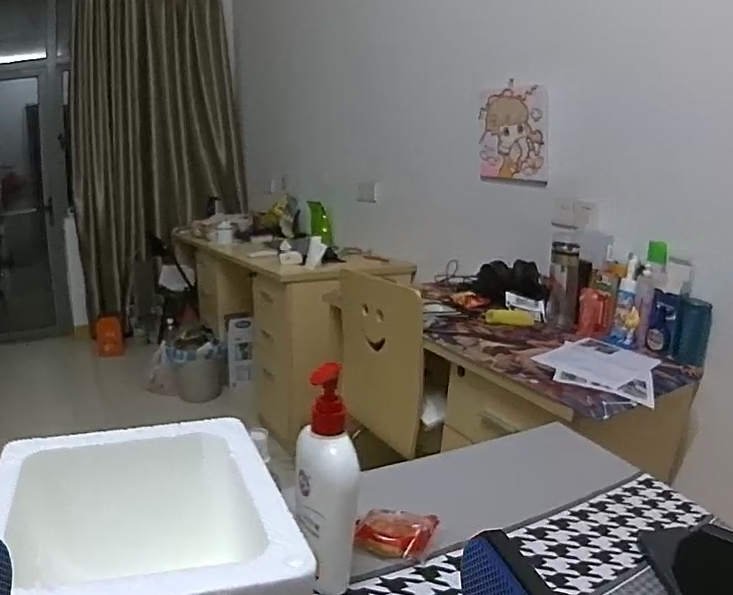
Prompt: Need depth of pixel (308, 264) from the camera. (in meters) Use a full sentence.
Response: The distance from the camera to pixel (308, 264) comes out to 2.08 meters.

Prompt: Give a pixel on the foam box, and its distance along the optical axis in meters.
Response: (141, 582), 0.21 meters

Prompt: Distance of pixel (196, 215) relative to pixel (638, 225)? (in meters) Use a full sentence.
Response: The vector from pixel (638, 225) to pixel (196, 215) has a length of 3.09 meters.

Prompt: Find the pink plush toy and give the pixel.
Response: I don't see any pink plush toy in this image.

